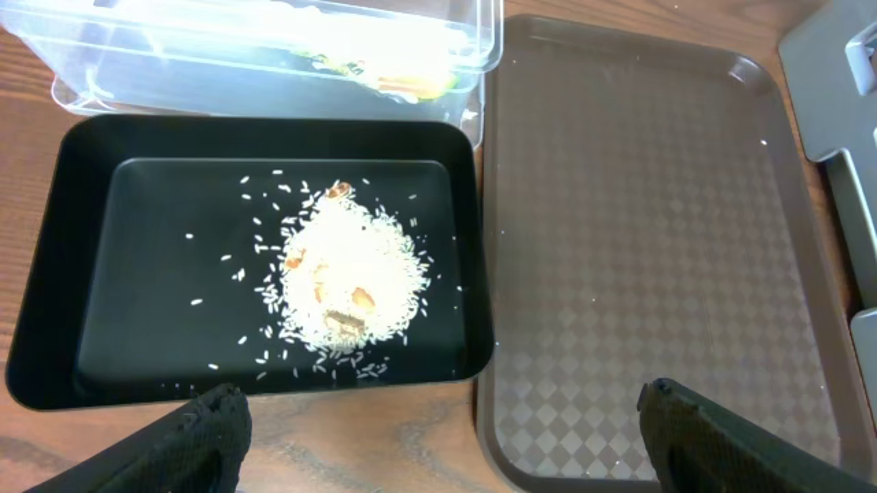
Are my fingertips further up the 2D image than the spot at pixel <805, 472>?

Yes.

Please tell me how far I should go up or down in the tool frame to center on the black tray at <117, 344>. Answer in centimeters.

The TCP, moving up or down in the tool frame to center on the black tray at <117, 344>, needs to go 10.8 centimeters down.

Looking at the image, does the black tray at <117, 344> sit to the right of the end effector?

no

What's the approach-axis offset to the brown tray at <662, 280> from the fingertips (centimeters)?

24.1 centimeters forward.

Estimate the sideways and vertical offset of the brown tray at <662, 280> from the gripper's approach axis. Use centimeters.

The in-plane displacement from the gripper axis to the brown tray at <662, 280> amounts to 17.9 centimeters right and 11.0 centimeters down.

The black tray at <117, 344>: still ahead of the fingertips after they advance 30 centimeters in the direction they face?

no

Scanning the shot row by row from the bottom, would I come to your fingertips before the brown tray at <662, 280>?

Yes.

